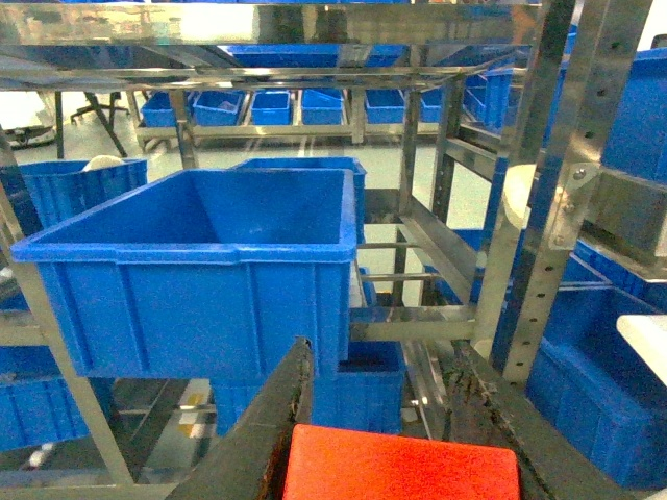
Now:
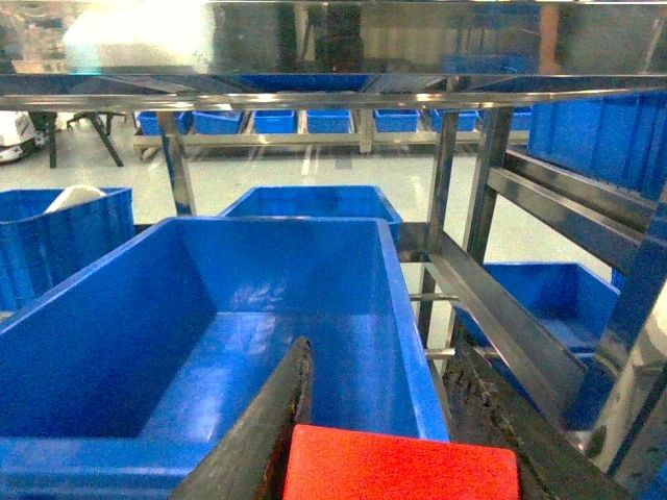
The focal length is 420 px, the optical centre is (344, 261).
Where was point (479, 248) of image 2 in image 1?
[443, 208]
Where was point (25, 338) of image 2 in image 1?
[95, 222]
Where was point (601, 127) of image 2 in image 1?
hidden
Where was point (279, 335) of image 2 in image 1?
hidden
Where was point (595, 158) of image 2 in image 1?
hidden
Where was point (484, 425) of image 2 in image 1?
on the gripper
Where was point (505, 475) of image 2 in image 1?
on the gripper
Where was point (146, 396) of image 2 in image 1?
hidden
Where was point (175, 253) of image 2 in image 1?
[187, 197]
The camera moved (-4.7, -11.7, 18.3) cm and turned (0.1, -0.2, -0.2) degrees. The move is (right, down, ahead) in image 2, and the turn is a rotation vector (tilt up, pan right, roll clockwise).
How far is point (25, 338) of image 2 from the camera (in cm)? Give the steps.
Match in image 1: (95, 222)
Lens distortion: small
With the camera's turn undone = (95, 222) rotated by (-0.1, 0.2, 0.2) degrees = (97, 222)
Parallax in y = 222 - 338 = -116 px
Pixels from centre = 222 - 261 = -39 px
Depth = (focal length * move down - pixels from centre * move ahead) / parallax = (420 * (-11.7) - (-39) * 18.3) / (-116) = (-4914 - (-713.7)) / (-116) = -4200.3 / (-116) = 36.2 cm
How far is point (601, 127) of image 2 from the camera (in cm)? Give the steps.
Match in image 1: hidden, so can't triangulate
Depth by eye ~ 78.6 cm
